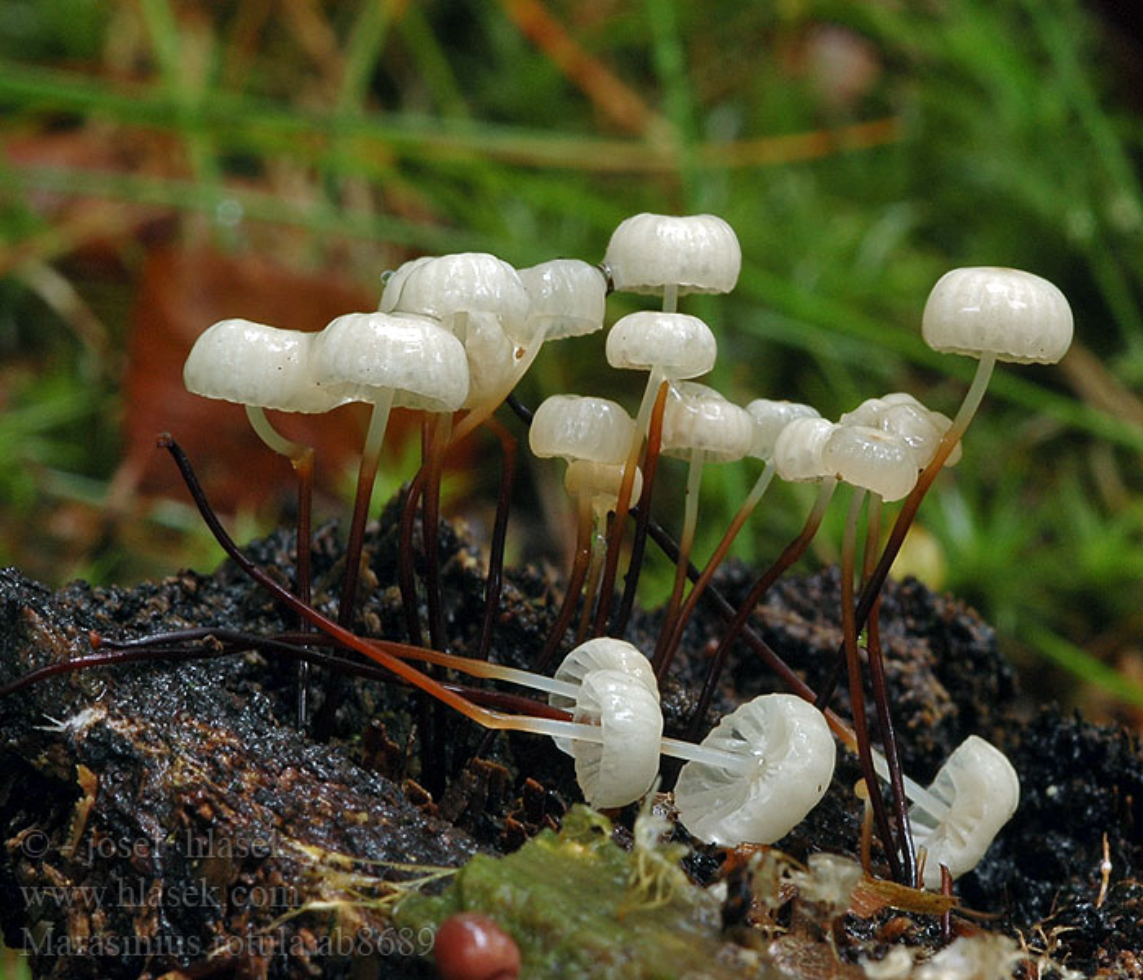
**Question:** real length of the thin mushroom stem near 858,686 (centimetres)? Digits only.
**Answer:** 2.1

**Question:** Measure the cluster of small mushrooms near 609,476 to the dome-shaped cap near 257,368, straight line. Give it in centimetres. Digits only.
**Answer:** 2.1

